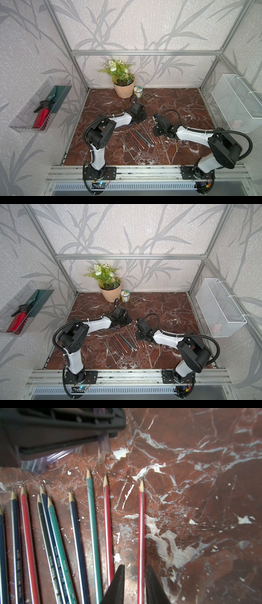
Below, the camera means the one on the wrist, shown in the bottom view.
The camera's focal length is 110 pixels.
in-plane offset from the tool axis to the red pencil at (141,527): 0.7cm right, 1.0cm up
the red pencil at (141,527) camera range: 12.9cm
